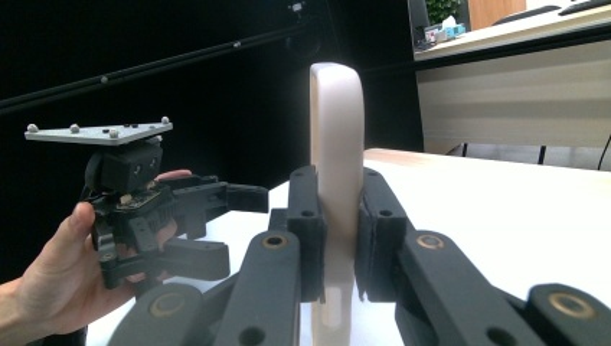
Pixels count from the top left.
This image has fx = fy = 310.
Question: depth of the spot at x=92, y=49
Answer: Looks like 1.098 m.

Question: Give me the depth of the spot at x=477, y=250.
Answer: Its depth is about 0.303 m.

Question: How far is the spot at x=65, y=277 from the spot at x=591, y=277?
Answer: It comes to 0.389 m.

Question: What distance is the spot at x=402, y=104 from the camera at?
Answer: Depth: 1.373 m.

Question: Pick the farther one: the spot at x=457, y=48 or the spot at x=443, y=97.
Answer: The spot at x=443, y=97.

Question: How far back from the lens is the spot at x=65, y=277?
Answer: It's roughly 0.218 m from the lens.

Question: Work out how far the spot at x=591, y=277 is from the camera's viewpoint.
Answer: Maybe 0.240 m.

